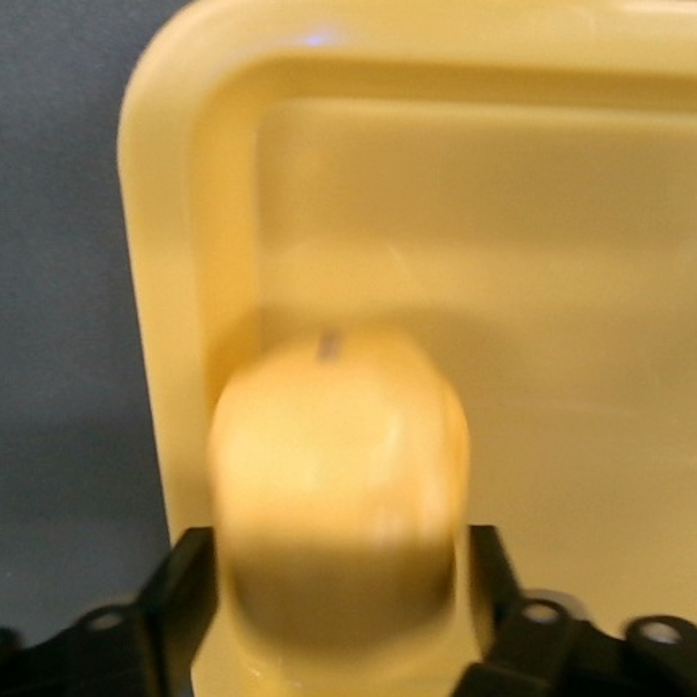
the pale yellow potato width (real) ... 5.5 centimetres
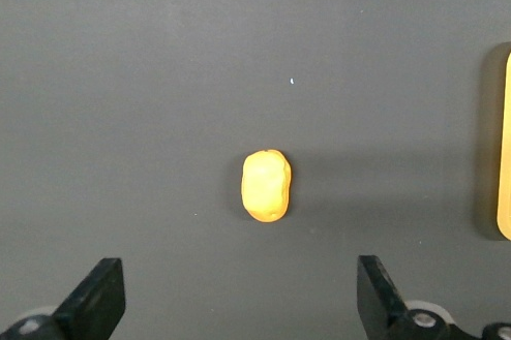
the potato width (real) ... 5.9 centimetres
